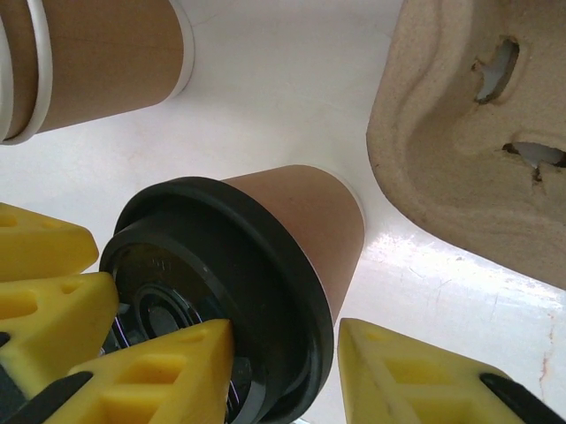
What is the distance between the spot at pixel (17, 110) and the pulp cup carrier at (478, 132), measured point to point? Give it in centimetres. 16.6 centimetres
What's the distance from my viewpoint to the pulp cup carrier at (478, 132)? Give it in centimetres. 12.8 centimetres
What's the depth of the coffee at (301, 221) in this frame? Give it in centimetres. 11.3 centimetres
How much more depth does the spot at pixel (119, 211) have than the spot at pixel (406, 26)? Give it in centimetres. 18.0 centimetres
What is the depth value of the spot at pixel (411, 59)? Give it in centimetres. 9.4 centimetres
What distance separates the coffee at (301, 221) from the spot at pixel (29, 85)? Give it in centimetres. 10.4 centimetres
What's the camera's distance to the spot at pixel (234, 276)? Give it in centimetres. 8.7 centimetres
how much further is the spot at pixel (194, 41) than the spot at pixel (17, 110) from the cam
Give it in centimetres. 7.2 centimetres
